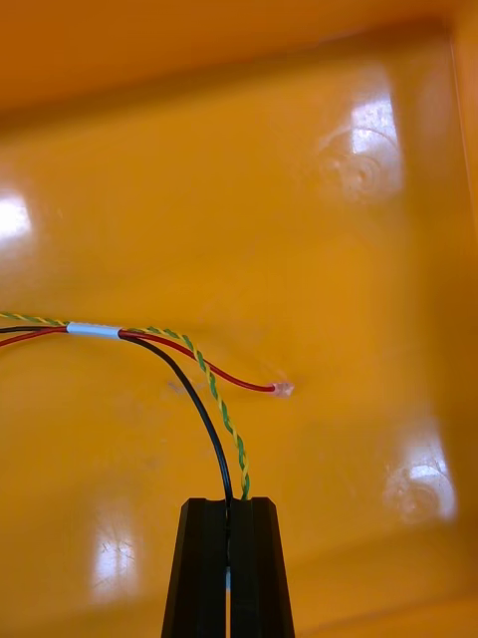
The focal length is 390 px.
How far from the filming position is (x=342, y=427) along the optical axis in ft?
0.599

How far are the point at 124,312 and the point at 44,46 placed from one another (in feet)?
0.317

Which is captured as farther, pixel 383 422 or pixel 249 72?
pixel 383 422

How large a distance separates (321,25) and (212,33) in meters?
0.044

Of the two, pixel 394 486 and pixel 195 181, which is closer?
pixel 195 181

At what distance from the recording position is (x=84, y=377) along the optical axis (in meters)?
0.171

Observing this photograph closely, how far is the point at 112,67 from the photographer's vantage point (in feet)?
0.474

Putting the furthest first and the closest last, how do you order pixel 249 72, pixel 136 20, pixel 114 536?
1. pixel 114 536
2. pixel 249 72
3. pixel 136 20

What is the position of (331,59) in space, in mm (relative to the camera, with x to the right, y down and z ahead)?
(41, -106, 160)

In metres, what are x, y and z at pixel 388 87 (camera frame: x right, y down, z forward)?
(0.066, -0.097, 0.162)

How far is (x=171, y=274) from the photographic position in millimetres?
167

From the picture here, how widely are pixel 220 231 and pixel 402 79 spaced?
3.91 inches

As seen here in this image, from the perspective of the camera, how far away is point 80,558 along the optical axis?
184 mm

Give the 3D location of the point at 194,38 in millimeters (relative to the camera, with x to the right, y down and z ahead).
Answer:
(-13, -101, 140)

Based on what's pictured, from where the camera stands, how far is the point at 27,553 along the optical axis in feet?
0.598

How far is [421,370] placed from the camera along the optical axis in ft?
0.595

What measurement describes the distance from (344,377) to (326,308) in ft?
0.108

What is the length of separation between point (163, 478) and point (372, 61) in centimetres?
20.2

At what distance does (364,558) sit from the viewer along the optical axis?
19.3 cm

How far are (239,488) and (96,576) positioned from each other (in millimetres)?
81

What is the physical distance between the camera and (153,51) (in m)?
0.141

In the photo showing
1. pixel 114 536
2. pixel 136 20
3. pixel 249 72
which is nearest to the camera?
pixel 136 20
